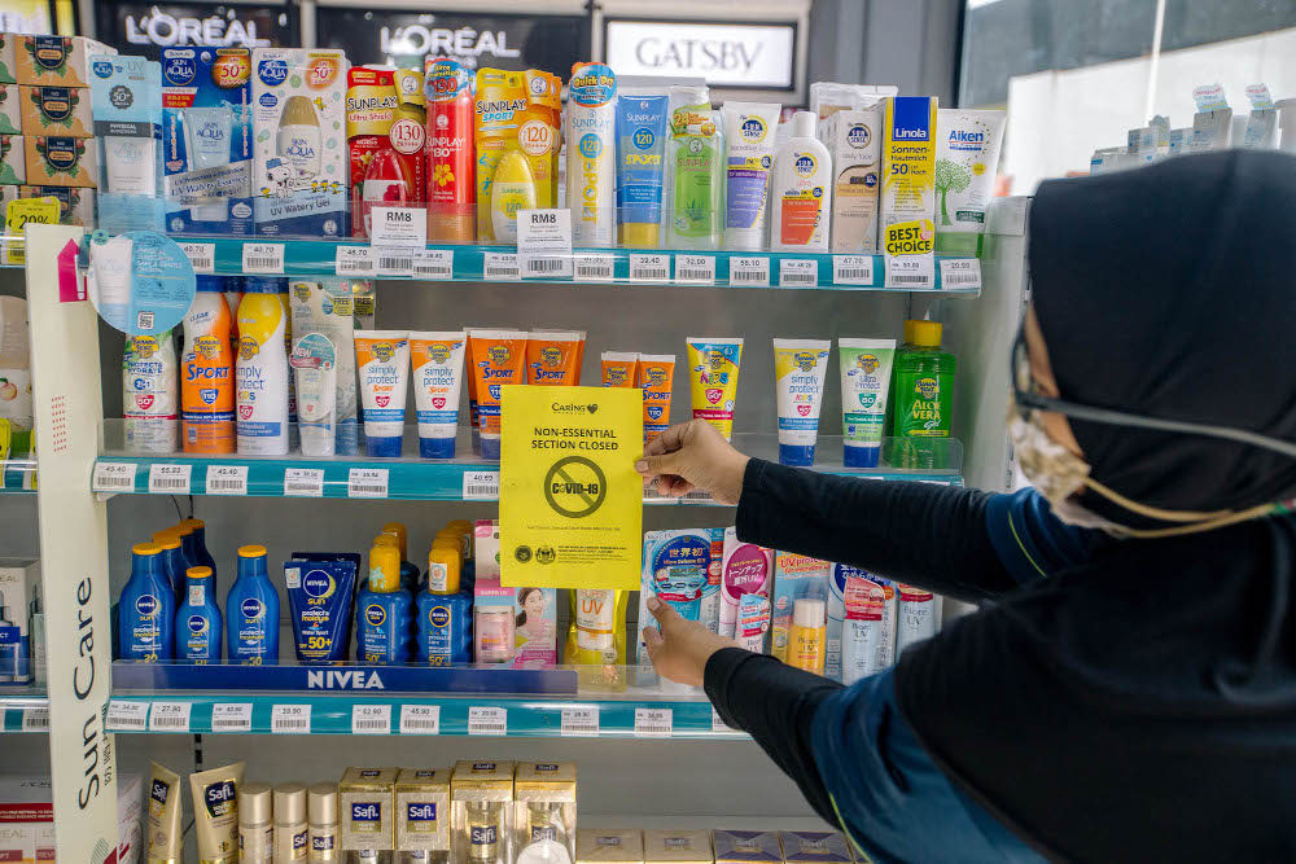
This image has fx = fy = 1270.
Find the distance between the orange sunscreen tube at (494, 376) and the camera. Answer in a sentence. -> In this image, the depth of the orange sunscreen tube at (494, 376) is roughly 1225mm.
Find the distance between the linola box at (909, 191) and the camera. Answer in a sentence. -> In this image, the depth of the linola box at (909, 191) is roughly 1202mm.
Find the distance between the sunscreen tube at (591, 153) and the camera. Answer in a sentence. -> In this image, the depth of the sunscreen tube at (591, 153) is roughly 1180mm.
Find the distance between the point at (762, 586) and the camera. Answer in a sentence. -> In this image, the depth of the point at (762, 586) is roughly 1304mm.
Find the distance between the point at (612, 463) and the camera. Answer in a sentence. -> In this image, the depth of the point at (612, 463) is roughly 1168mm.
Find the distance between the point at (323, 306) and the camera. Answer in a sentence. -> In this image, the depth of the point at (323, 306) is roughly 1237mm.
